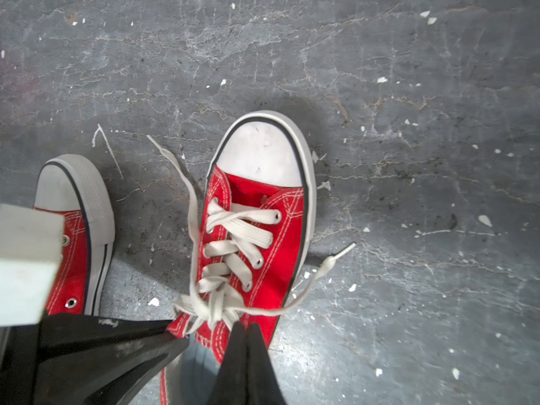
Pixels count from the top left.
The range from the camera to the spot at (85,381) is 10.5 cm.
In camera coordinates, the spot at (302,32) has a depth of 20.5 cm.
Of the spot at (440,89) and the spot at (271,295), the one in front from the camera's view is the spot at (271,295).
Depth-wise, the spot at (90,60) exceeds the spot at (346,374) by 5.6 cm.
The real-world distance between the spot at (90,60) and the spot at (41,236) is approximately 26.8 cm.
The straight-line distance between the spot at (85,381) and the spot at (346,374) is 18.1 cm.
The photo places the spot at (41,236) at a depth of 7.7 cm.
